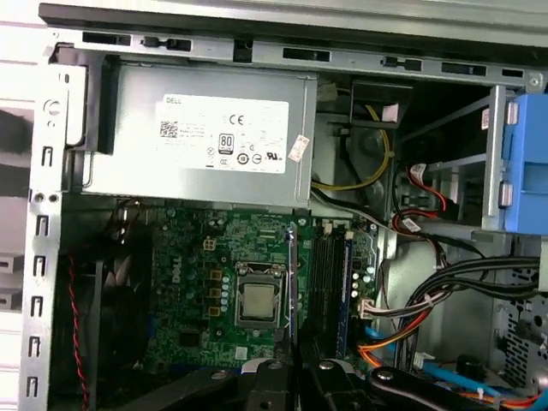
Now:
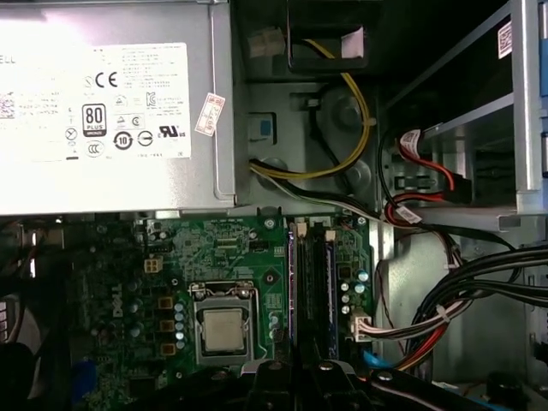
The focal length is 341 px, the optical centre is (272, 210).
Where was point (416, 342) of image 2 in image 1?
[407, 320]
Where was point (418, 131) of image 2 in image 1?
[424, 165]
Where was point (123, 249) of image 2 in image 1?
[186, 230]
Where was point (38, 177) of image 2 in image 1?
[186, 176]
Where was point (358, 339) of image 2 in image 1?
[362, 316]
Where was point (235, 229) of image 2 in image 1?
[274, 223]
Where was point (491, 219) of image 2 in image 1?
[467, 232]
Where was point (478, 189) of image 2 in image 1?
[465, 211]
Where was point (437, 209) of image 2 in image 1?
[432, 223]
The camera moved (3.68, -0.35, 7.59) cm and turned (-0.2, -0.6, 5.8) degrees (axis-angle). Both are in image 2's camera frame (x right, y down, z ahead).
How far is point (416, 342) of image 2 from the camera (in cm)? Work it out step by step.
Match in image 1: (407, 320)
Lens distortion: small
With the camera's turn undone = (407, 320) rotated by (0.2, 0.6, -5.8) degrees = (421, 305)
Parallax in y = 305 - 342 = -37 px
Pixels from centre = 305 - 210 = 95 px
Depth = (focal length · move down - pixels from centre · move ahead) / parallax = (341 · (-0.35) - 95 · 7.59) / (-37) = (-119.35 - 721.05) / (-37) = -840.4 / (-37) = 22.7 cm
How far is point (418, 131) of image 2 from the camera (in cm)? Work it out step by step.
Match in image 1: (424, 165)
Lens distortion: small
With the camera's turn undone = (424, 165) rotated by (0.2, 0.6, -5.8) degrees = (423, 148)
Parallax in y = 148 - 131 = 17 px
Pixels from centre = 148 - 210 = -62 px
Depth = (focal length · move down - pixels from centre · move ahead) / parallax = (341 · (-0.35) - (-62) · 7.59) / 17 = (-119.35 - (-470.58)) / 17 = 351.23 / 17 = 20.7 cm
